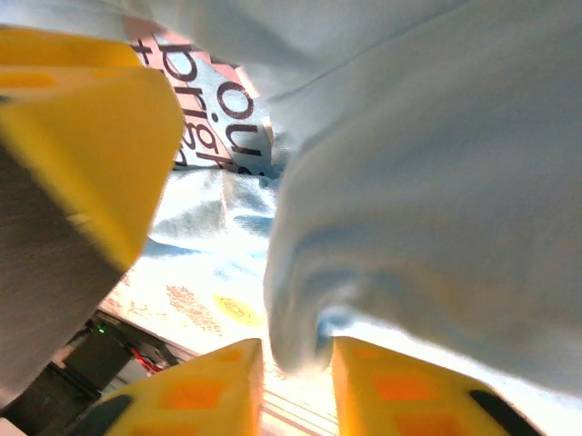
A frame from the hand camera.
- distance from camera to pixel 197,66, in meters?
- Somewhere near 0.115 meters.
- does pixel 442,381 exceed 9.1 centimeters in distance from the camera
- No.
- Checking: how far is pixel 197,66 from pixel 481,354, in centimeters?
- About 12.5 centimeters.
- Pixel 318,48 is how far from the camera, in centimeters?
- Its depth is about 9.0 centimeters.
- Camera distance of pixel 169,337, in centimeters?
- Somewhere near 36.5 centimeters.
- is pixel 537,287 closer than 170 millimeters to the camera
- Yes.
